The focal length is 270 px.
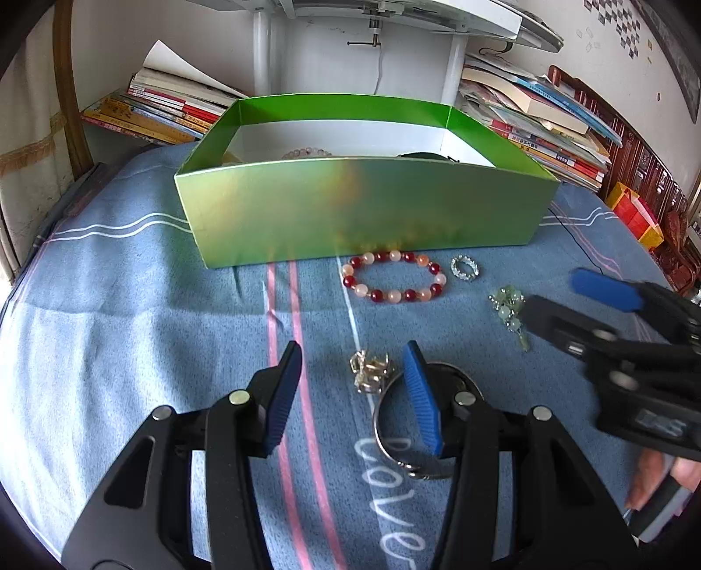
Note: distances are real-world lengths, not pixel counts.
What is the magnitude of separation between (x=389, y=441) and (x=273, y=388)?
0.07 m

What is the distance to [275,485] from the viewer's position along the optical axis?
8.8cm

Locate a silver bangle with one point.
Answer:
(394,432)

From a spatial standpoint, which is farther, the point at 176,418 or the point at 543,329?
the point at 543,329

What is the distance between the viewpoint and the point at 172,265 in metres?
0.16

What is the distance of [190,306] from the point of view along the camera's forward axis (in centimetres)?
14.2

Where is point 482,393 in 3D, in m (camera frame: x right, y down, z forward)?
(0.072, 0.062, 0.124)

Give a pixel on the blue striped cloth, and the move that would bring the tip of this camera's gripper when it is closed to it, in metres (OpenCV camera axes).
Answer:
[132,333], offset (-0.136, -0.001, -0.006)

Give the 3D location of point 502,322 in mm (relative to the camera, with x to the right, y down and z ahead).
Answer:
(100, 29, 156)

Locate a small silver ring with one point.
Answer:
[465, 268]

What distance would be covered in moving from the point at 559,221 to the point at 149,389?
42.7 centimetres

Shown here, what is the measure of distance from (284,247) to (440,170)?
106mm

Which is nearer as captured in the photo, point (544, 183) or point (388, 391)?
point (388, 391)

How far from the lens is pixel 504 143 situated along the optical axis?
216mm

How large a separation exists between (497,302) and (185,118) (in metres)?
0.44

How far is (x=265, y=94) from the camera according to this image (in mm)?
361

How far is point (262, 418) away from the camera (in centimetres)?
6.5

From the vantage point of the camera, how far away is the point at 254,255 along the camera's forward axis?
0.17 meters

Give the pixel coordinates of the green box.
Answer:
[359, 210]

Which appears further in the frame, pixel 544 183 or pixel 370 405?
pixel 544 183

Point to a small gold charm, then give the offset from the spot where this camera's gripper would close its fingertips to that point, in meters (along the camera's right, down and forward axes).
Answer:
(370, 372), offset (0.010, 0.010, -0.007)

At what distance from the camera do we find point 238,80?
0.37 metres
